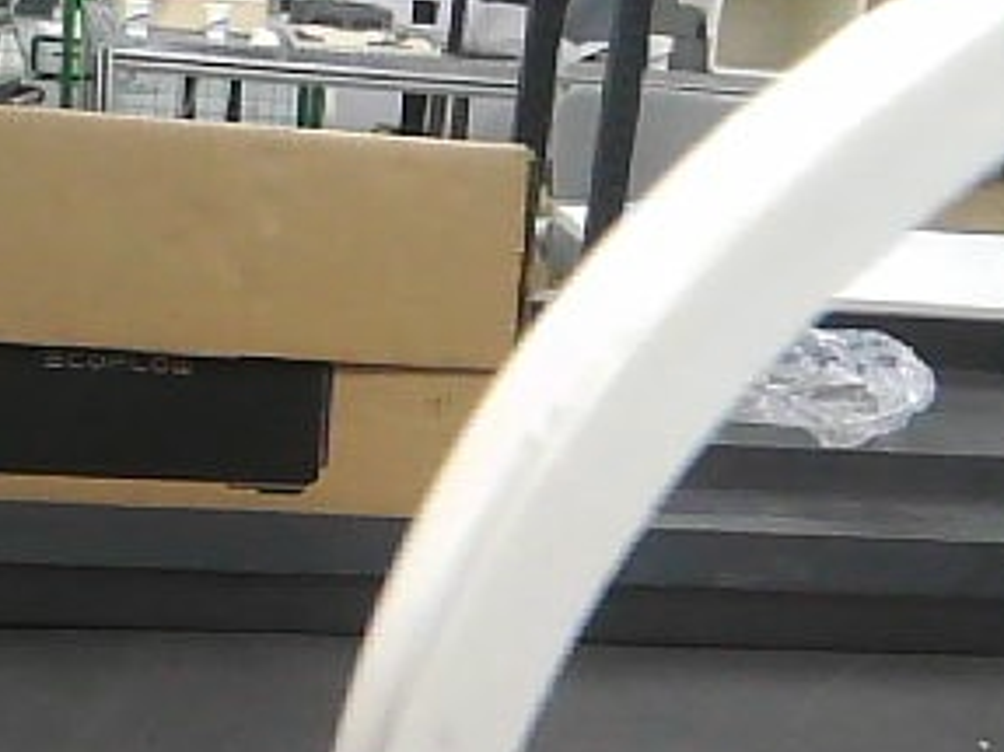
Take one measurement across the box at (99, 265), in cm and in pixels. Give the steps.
Physical size ≈ 21.3 cm
Endpoints: (89, 502), (106, 117)
Apparent size = √((106 - 89)² + (502 - 117)²) = 385 px
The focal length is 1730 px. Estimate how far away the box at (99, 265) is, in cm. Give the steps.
Depth = focal length · physical size / apparent size = 1730 · 21.3 / 385 = 95.7 cm
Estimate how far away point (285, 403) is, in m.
0.967
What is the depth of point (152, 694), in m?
0.902
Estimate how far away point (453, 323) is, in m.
0.969
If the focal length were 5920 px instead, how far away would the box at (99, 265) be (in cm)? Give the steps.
Depth = focal length · physical size / apparent size = 5920 · 21.3 / 385 = 327.5 cm
